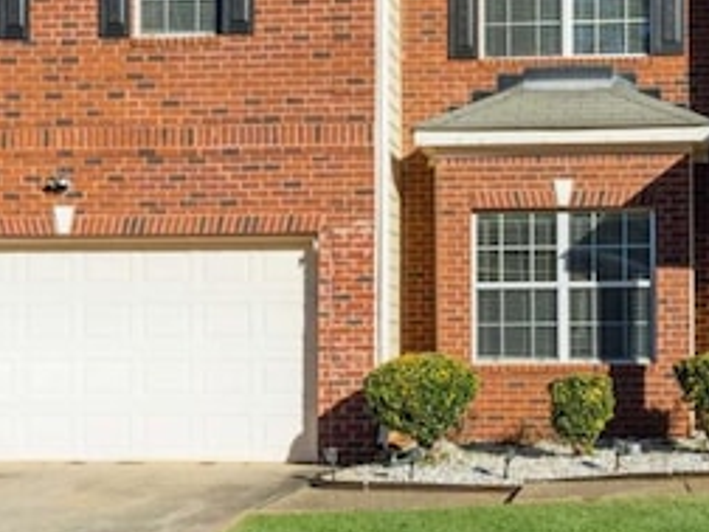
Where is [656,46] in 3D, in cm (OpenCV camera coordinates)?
(297, -215, 1376)

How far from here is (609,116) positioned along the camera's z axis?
1322cm

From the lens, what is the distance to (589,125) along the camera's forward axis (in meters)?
13.1

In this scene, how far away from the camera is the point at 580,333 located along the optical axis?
1352 centimetres

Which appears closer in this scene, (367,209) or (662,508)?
(662,508)

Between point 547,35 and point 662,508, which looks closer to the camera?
point 662,508

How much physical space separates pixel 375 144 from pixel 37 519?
14.6ft

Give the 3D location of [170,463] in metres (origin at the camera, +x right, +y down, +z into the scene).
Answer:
(-1.65, 1.78, 13.51)

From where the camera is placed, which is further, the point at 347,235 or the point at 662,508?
the point at 347,235

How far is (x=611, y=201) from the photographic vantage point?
13.3 metres

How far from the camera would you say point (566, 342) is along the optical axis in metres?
13.5

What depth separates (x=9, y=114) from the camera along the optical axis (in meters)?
13.8

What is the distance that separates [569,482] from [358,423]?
256 centimetres

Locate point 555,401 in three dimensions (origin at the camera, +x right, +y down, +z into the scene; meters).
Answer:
(1.76, 1.18, 12.50)

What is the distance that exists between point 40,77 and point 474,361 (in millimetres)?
4848

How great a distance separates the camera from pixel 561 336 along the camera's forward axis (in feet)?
44.5

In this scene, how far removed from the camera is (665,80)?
13792mm

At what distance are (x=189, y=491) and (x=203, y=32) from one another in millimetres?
4278

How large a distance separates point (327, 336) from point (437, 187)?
177 centimetres

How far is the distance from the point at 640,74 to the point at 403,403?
13.8 feet

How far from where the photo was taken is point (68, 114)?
44.8 ft
